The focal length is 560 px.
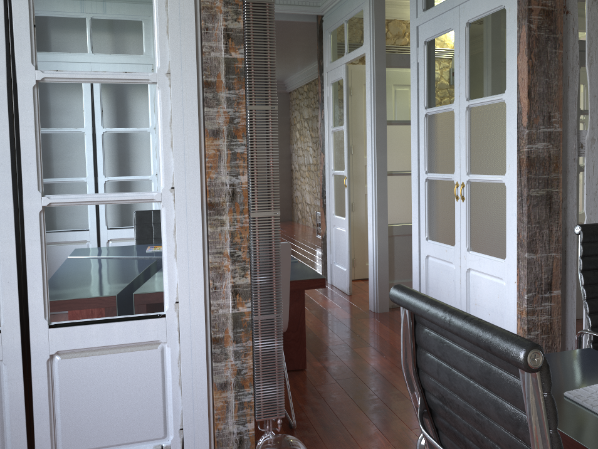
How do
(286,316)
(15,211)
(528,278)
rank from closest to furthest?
(15,211), (528,278), (286,316)

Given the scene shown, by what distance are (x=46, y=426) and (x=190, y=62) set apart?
4.57 feet

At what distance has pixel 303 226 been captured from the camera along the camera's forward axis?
1111 cm

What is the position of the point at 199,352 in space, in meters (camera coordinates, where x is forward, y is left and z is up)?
(2.12, 0.37, -0.48)

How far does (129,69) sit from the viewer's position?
197 centimetres

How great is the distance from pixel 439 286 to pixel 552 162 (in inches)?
58.5

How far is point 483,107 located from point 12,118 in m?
2.34

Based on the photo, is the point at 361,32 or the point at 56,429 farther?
the point at 361,32

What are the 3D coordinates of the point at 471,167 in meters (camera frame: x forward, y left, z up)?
(3.21, -1.01, 0.33)

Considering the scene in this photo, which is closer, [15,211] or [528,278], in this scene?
[15,211]

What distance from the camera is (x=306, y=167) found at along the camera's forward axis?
35.6 feet

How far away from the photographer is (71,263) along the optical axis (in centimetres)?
199

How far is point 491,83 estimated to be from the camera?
9.75 ft

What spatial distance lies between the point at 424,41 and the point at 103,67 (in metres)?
2.36

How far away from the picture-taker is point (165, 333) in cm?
209

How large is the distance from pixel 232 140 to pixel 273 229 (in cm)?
37

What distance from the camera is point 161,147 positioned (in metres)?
2.02

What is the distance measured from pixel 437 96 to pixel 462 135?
0.41m

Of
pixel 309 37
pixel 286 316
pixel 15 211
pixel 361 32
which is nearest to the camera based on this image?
pixel 15 211

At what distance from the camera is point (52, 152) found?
6.36 ft

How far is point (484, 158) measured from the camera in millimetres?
3079

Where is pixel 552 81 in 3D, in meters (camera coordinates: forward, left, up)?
(2.30, -1.07, 0.60)

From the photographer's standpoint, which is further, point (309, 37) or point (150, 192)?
point (309, 37)
